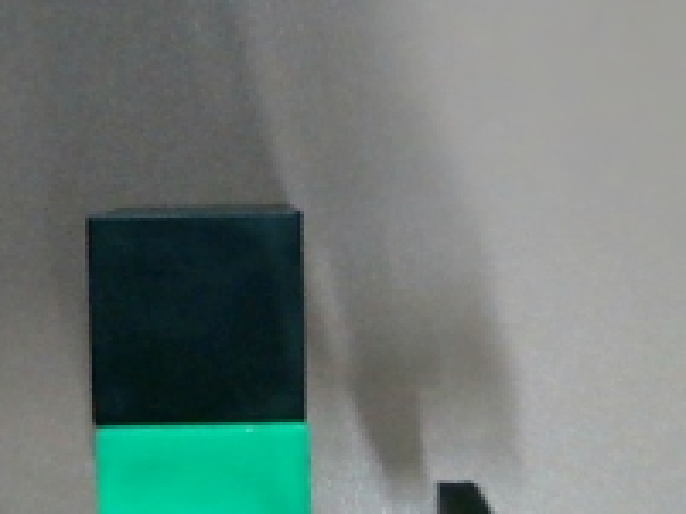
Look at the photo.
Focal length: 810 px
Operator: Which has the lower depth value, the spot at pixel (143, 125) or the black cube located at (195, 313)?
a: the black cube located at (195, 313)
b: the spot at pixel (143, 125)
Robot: a
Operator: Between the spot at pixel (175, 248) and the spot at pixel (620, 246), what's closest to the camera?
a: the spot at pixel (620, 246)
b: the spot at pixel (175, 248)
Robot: b
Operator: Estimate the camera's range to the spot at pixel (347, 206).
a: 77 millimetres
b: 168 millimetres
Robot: b
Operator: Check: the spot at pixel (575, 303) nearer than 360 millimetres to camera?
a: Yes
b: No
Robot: a
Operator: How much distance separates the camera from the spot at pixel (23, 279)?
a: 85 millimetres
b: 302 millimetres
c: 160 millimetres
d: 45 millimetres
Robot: c
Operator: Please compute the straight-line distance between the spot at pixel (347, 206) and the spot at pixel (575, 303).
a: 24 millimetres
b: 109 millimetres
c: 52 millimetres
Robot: c
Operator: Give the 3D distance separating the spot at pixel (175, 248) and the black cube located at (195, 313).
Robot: 11 millimetres
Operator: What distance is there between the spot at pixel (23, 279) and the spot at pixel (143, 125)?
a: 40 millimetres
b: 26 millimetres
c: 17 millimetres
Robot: a
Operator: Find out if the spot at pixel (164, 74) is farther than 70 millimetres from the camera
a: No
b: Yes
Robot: b
